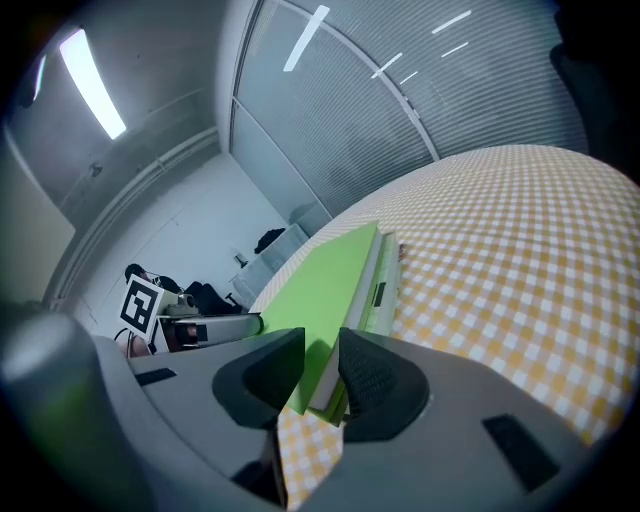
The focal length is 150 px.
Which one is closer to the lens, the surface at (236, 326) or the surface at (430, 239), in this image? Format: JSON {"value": "surface at (236, 326)"}
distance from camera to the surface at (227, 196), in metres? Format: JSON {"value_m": 2.12}
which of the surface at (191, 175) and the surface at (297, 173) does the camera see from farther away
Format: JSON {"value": "surface at (191, 175)"}
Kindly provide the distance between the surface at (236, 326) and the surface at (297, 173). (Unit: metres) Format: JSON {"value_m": 1.55}
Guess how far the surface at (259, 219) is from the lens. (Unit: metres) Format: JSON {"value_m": 2.35}
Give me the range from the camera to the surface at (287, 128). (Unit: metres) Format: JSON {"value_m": 1.05}
